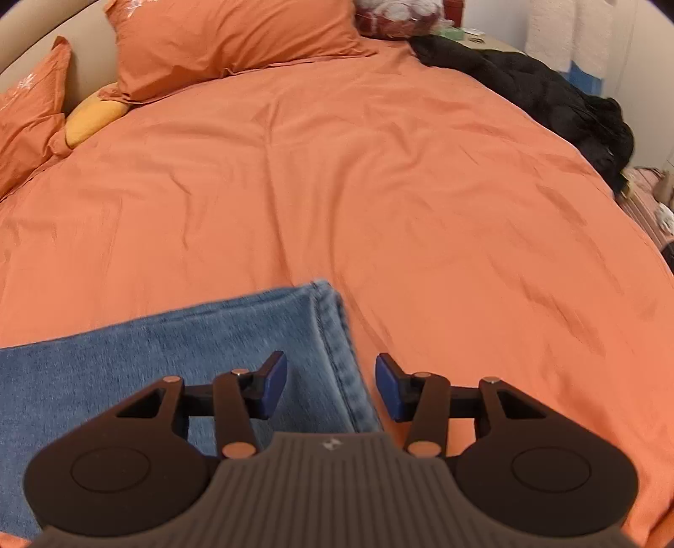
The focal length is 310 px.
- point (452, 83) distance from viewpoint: 0.453 m.
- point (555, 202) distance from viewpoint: 0.287 m.
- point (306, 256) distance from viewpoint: 0.267 m.
